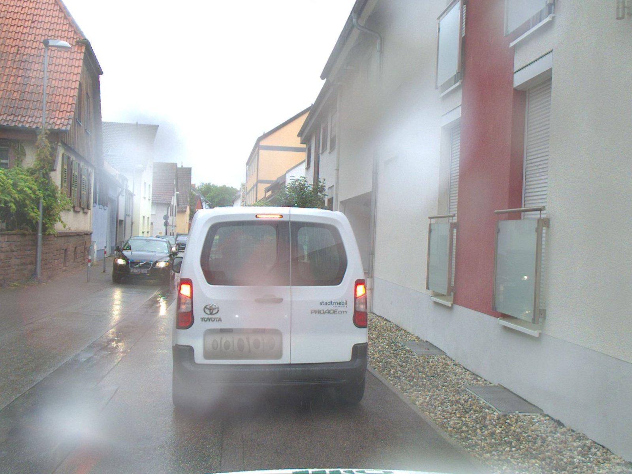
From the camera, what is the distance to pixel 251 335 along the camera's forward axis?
17.8 ft

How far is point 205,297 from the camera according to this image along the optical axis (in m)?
5.40

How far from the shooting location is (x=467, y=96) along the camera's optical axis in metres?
8.45

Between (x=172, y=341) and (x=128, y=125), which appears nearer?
(x=172, y=341)

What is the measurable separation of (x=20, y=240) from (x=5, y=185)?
1530 millimetres

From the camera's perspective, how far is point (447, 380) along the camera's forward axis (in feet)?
30.0

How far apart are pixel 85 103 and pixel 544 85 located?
20.2 meters

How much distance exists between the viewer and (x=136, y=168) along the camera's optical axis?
4694 cm

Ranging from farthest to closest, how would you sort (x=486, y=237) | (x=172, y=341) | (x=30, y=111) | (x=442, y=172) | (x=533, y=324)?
(x=30, y=111), (x=442, y=172), (x=486, y=237), (x=533, y=324), (x=172, y=341)

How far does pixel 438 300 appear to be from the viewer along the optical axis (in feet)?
30.8

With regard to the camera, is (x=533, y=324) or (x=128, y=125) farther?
(x=128, y=125)

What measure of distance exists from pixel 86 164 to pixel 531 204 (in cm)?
2130

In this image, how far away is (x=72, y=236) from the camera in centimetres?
2191

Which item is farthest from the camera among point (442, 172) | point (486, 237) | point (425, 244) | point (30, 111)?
point (30, 111)

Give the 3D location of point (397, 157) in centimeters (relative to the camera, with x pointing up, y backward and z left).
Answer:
(147, -1226, -158)

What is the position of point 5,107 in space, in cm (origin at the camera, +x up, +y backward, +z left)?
(364, -1875, 918)

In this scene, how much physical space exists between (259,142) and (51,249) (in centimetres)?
3668

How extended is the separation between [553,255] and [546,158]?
1.11 metres

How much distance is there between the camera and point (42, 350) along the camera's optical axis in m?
8.52

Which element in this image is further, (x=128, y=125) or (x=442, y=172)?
(x=128, y=125)

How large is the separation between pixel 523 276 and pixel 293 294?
2.48 m

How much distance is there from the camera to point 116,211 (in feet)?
136

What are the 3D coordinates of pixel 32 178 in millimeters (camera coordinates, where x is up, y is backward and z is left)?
(1497, -17048, 7618)
